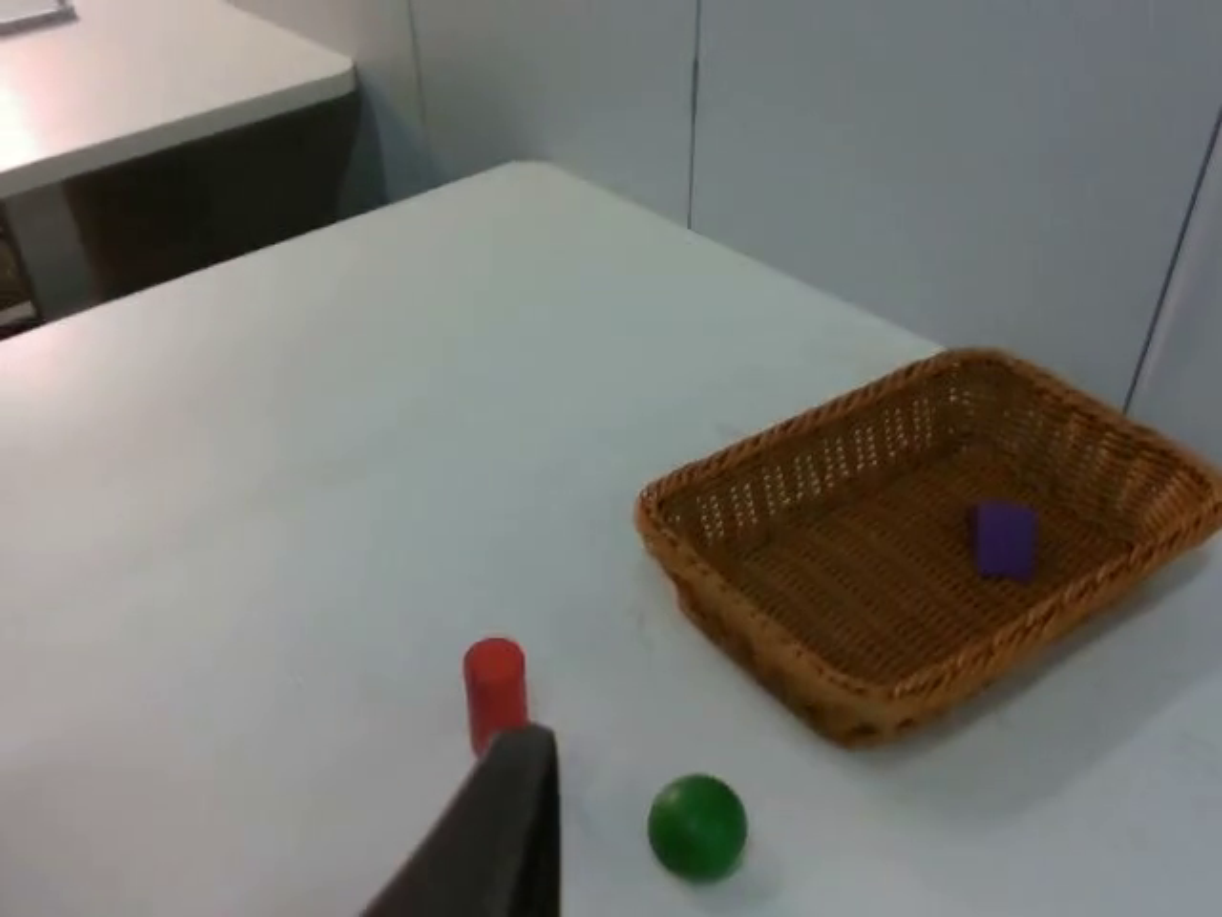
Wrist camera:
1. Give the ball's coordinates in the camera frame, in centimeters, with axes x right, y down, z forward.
(3.8, 14.0, 50.2)
